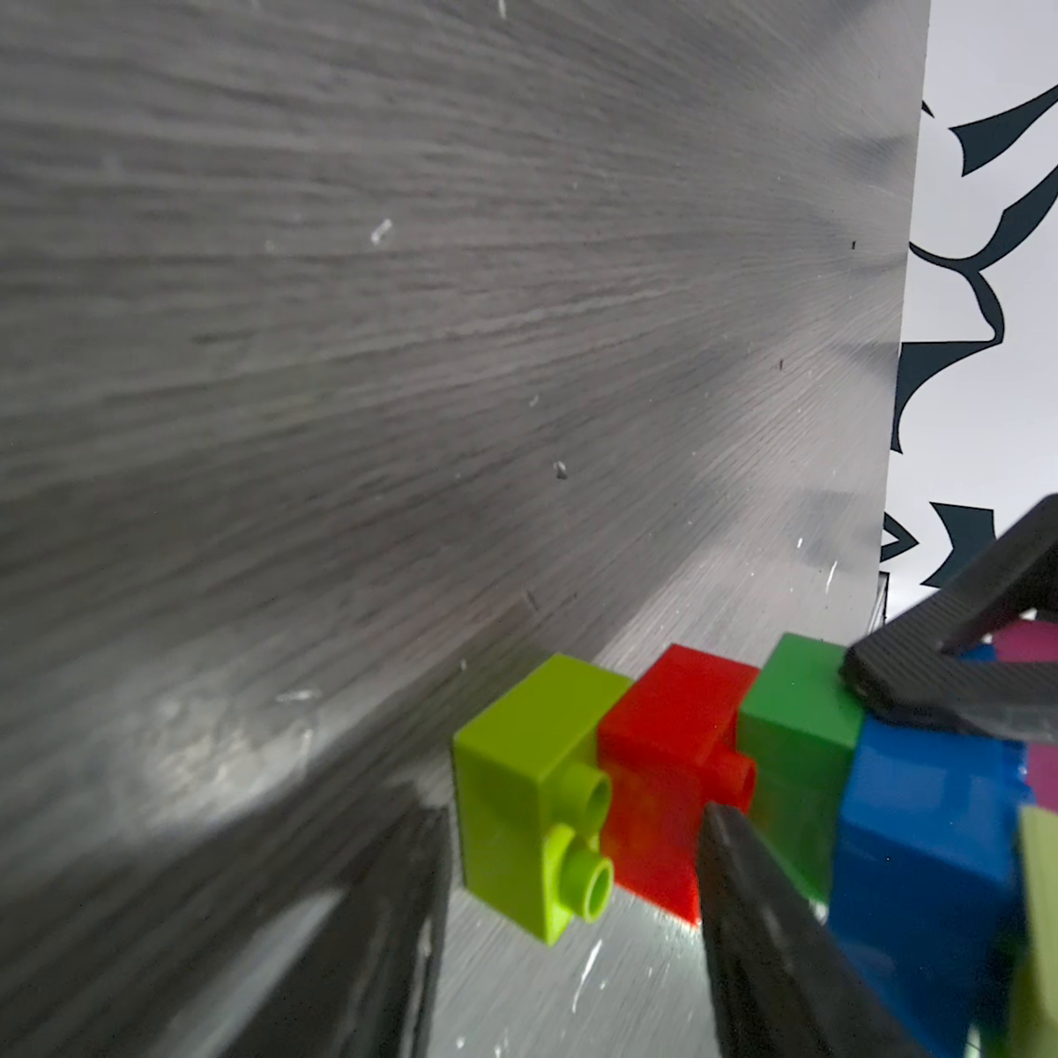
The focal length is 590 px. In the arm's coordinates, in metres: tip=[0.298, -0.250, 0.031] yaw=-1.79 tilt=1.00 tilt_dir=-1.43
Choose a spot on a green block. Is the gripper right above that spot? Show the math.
Green block: pixel (542, 733)
Going straight down, the gripper lands at: (560, 842)
Gap right in the image ≈ 0.002 m
Gap up in the image ≈ 0.016 m
Image right, in the arm's axes = (cos(yaw), sin(yaw)) = (cos(-1.79), sin(-1.79)) = (-0.217, -0.976)
Image up, in the arm's axes = (-sin(yaw), cos(yaw)) = (0.976, -0.217)
Move = gap right × image right + gap up × image up = 0.002 × (-0.217, -0.976) + 0.016 × (0.976, -0.217) = (0.015, -0.005) m
Goal = tip + move = (0.298, -0.250) + (0.015, -0.005) = (0.313, -0.255) m
Distance to move = √(0.015² + (-0.005)²) = 0.016 m
Lined up (within 0.02 m)? 0.016 < 0.02, so yes
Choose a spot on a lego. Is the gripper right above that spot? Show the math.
Lego: pixel (674, 725)
Going straight down, the gripper lands at: (560, 842)
Gap right in the image ≈ 0.014 m
Gap up in the image ≈ 0.016 m
Image right, in the arm's axes = (cos(yaw), sin(yaw)) = (cos(-1.79), sin(-1.79)) = (-0.217, -0.976)
Image up, in the arm's axes = (-sin(yaw), cos(yaw)) = (0.976, -0.217)
Move = gap right × image right + gap up × image up = 0.014 × (-0.217, -0.976) + 0.016 × (0.976, -0.217) = (0.013, -0.017) m
Goal = tip + move = (0.298, -0.250) + (0.013, -0.017) = (0.311, -0.267) m
Distance to move = √(0.013² + (-0.017)²) = 0.021 m
Lined up (within 0.02 m)? 0.021 ≥ 0.02, so no
